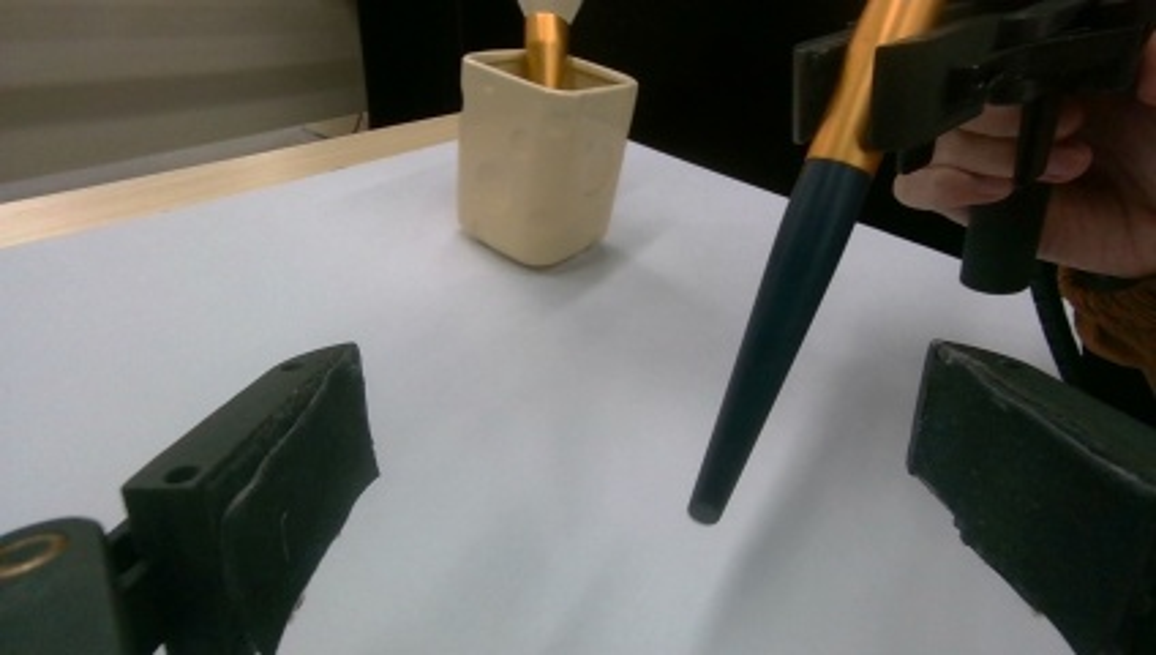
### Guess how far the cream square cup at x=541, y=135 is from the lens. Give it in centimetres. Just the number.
30.9

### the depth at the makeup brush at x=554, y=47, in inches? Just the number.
13.8

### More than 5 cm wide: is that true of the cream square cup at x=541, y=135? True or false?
True.

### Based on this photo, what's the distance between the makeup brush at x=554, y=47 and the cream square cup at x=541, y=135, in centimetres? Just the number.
7.8

